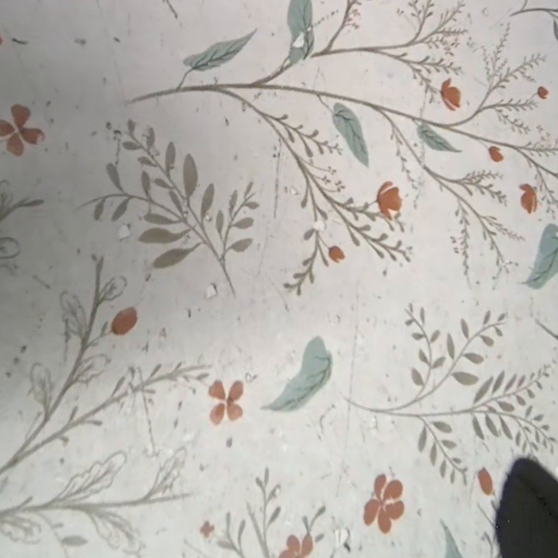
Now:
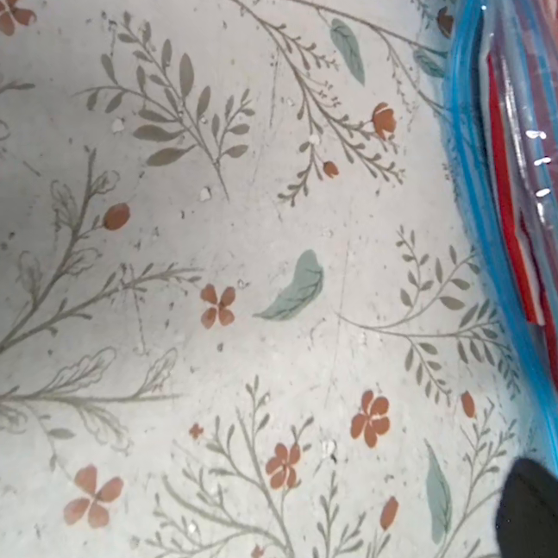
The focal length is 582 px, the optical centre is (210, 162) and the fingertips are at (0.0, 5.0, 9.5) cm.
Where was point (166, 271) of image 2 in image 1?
[174, 370]
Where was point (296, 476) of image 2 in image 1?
out of view
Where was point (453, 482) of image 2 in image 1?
out of view
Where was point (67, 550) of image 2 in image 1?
out of view
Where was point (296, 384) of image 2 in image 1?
[306, 474]
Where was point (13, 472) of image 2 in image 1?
out of view
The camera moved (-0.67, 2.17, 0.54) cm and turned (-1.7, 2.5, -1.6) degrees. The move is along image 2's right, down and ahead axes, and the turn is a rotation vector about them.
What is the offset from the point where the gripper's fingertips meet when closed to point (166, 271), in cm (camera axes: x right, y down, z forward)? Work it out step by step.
In image 1: (174, 370)
Lens distortion: small, but non-square pixels can throw off triangulation
Depth by eye ≈ 15.8 cm
Right of the camera ≈ -1.2 cm
Down from the camera ≈ 2.8 cm
From the fingertips = (right, down, depth) - fingertips = (-1.2, 2.8, 15.8) - (0.0, 5.0, 9.5) = (-1.2, -2.2, 6.3) cm
Between the fingers? no
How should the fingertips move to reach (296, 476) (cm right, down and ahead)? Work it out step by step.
In image 1: out of view, so can't triangulate
Depth by eye ≈ 17.2 cm
Right of the camera ≈ 2.5 cm
Down from the camera ≈ 8.7 cm
From the fingertips = (right, down, depth) - fingertips = (2.5, 8.7, 17.2) - (0.0, 5.0, 9.5) = (2.5, 3.7, 7.7) cm
Between the fingers? no
